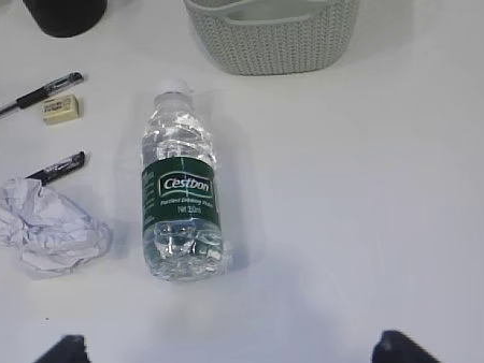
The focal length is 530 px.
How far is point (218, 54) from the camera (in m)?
0.47
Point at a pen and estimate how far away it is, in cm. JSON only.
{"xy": [63, 83], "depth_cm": 52.3}
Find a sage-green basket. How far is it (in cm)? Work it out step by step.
Pixel: (253, 37)
Edge pixels: (200, 37), (350, 37)
Size in the image = 350 - 200 = 150 px
Real size: about 12.7 cm
Distance from the camera = focal length * real size / size in the image = 530 * 12.7 / 150 = 44.9 cm
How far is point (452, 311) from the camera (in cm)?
37.6
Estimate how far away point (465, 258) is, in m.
0.39
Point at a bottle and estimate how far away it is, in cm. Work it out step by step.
Pixel: (183, 238)
Edge pixels: (142, 181), (214, 179)
Size in the image = sqrt((214 - 142)^2 + (181 - 179)^2) = 72 px
Real size: about 5.5 cm
Distance from the camera = focal length * real size / size in the image = 530 * 5.5 / 72 = 40.5 cm
